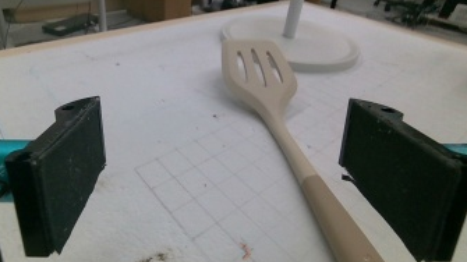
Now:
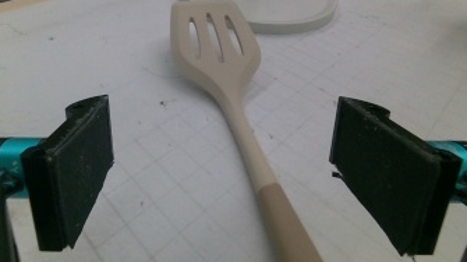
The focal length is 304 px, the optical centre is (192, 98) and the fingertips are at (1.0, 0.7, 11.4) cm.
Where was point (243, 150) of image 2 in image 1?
[286, 153]
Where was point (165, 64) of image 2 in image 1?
[214, 89]
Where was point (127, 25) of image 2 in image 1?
[179, 58]
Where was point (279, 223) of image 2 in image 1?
[323, 203]
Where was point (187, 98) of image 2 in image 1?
[235, 113]
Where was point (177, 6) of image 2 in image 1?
[227, 41]
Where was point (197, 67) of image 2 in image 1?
[244, 89]
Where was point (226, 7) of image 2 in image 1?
[267, 45]
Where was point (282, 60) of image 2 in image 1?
[314, 92]
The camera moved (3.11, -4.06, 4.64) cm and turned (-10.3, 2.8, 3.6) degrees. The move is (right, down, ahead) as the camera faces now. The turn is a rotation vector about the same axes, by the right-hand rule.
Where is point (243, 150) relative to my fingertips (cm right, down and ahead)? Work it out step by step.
Same point in image 1: (286, 153)
Lens distortion: small
Without the rotation = (286, 153) rotated by (10.3, -2.8, -3.6) degrees = (270, 92)
Shift in y = 92 − 150 = -58 px
Pixels from centre = 92 − 98 = -6 px
Depth = (focal length × move down − pixels from centre × move ahead) ÷ shift = (304 × (-4.06) − (-6) × 4.64) ÷ (-58) = (-1234.24 − (-27.84)) ÷ (-58) = -1206.4 ÷ (-58) = 20.8 cm
Right of the camera = (x − centre x) × depth ÷ focal length = (243 − 192) × 20.8 ÷ 304 = 3.5 cm
Down from the camera = (y − centre y) × depth ÷ focal length = (150 − 98) × 20.8 ÷ 304 = 3.6 cm
From the fingertips = (right, down, depth) − fingertips = (3.5, 3.6, 20.8) − (1.0, 0.7, 11.4) = (2.5, 2.9, 9.4) cm
Would closing now pinch that exact spot? no
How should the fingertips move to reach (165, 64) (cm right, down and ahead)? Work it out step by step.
Same point in image 1: (214, 89)
Lens distortion: small
Without the rotation = (214, 89) rotated by (10.3, -2.8, -3.6) degrees = (197, 33)
Shift in x = 197 − 165 = 32 px
Pixels from centre = 197 − 192 = 5 px
Depth = (focal length × move right − pixels from centre × move ahead) ÷ shift = (304 × 3.11 − 5 × 4.64) ÷ 32 = (945.44 − 23.2) ÷ 32 = 922.24 ÷ 32 = 28.8 cm
Right of the camera = (x − centre x) × depth ÷ focal length = (165 − 192) × 28.8 ÷ 304 = -2.6 cm
Down from the camera = (y − centre y) × depth ÷ focal length = (64 − 98) × 28.8 ÷ 304 = -3.2 cm
From the fingertips = (right, down, depth) − fingertips = (-2.6, -3.2, 28.8) − (1.0, 0.7, 11.4) = (-3.6, -3.9, 17.4) cm
Would closing now pinch that exact spot? no
